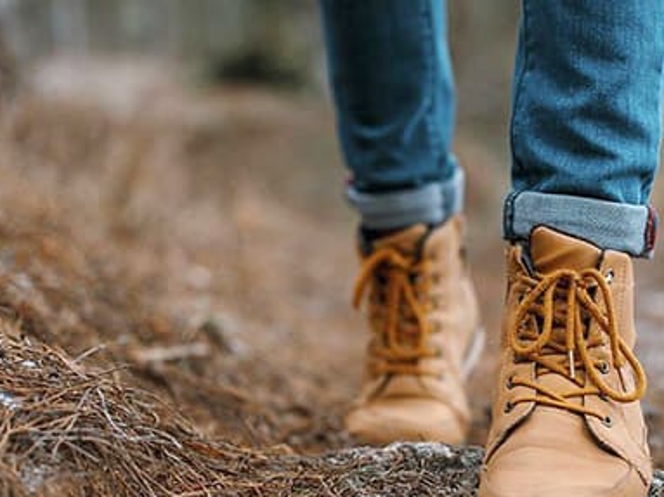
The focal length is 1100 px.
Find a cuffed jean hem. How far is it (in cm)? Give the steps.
Pixel: (583, 220)
Edges: (505, 208), (656, 231)
Size in the image = √((656 − 505)² + (231 − 208)²) = 153 px
Actual size ≈ 10.2 cm
Distance = focal length × actual size / size in the image = 1100 × 10.2 / 153 = 73.3 cm
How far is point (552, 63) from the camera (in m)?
0.732
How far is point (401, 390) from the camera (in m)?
0.956
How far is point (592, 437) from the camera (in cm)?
71.3
